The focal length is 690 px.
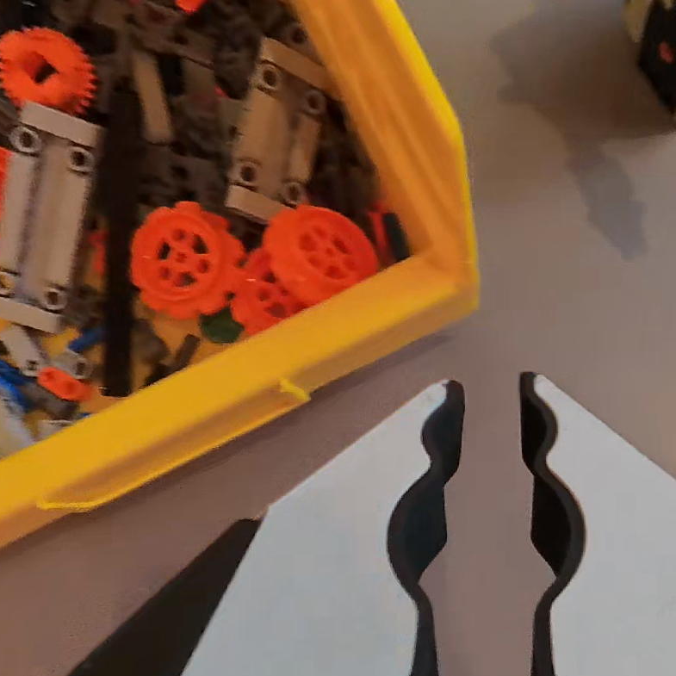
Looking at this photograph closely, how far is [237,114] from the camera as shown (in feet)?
0.848

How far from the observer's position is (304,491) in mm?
102

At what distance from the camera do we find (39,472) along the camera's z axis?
0.218m

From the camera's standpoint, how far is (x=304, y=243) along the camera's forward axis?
24.8 cm

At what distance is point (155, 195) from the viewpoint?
27.9 cm

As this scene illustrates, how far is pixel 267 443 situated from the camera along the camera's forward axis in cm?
25.8

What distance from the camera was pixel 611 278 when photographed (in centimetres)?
24.3
